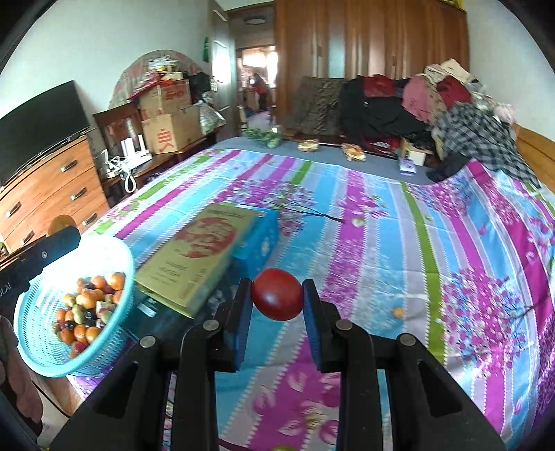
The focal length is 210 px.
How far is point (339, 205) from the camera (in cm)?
65.6
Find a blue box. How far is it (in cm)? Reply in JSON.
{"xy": [249, 257], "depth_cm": 37.7}
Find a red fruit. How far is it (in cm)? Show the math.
Position in the image: (276, 291)
Endpoints: (258, 275), (297, 314)
Span in the image = √((297 - 258)² + (314 - 275)²) = 55 px
Physical span ≈ 3.0 cm
Depth = focal length × physical span / span in the image = 210 × 3.0 / 55 = 11.5 cm
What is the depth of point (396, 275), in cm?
43.5
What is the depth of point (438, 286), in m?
0.39
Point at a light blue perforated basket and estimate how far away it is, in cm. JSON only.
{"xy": [99, 254], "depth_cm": 36.8}
